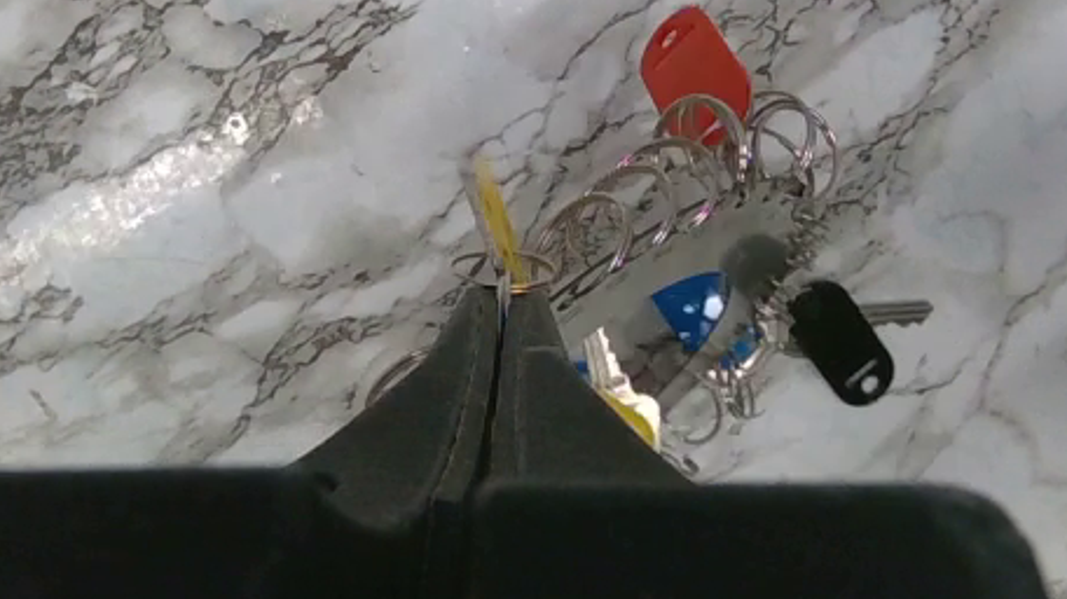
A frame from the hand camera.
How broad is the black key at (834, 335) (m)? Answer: 0.020 meters
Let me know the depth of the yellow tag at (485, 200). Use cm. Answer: 26.7 centimeters
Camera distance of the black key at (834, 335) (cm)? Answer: 27.6 centimeters
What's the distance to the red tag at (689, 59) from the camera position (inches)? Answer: 10.7 inches
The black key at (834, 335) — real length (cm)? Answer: 4.0 centimeters
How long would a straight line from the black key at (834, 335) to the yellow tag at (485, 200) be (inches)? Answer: 4.4 inches
